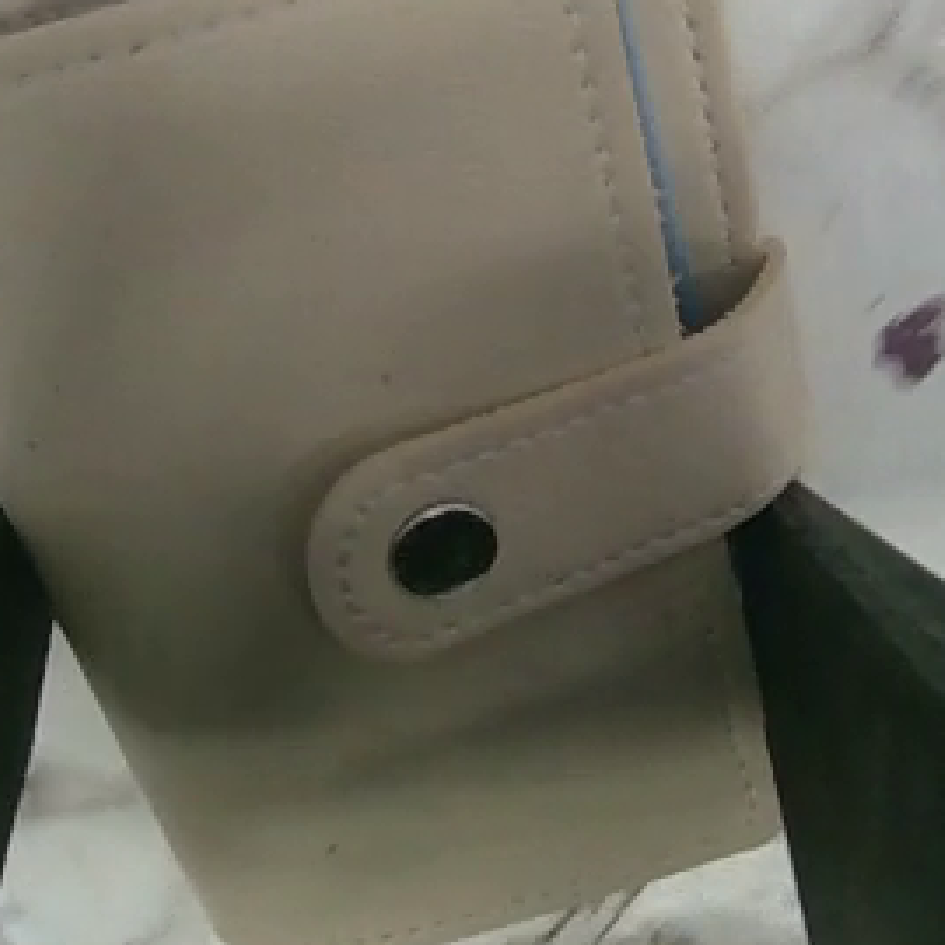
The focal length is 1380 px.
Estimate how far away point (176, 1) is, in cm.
10.4
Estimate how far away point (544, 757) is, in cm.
14.0
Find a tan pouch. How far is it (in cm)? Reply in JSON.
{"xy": [337, 292], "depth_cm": 11.4}
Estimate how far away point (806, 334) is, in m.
0.15
